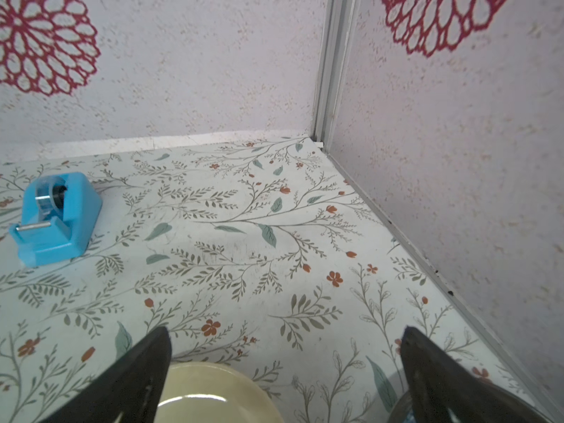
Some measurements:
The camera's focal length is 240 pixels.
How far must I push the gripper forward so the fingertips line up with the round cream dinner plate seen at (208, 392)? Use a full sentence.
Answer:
Ignoring sideways offset, the round cream dinner plate seen at (208, 392) is ahead of the fingertips along the gripper's axis by 35 millimetres.
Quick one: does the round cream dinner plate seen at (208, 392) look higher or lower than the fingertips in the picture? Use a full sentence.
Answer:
The round cream dinner plate seen at (208, 392) is lower in the picture.
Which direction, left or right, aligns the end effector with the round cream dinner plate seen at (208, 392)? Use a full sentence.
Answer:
To bring the tool in line with the round cream dinner plate seen at (208, 392), nudge it left.
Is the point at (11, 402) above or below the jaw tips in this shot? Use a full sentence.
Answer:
In the shot, the point at (11, 402) is below the jaw tips.
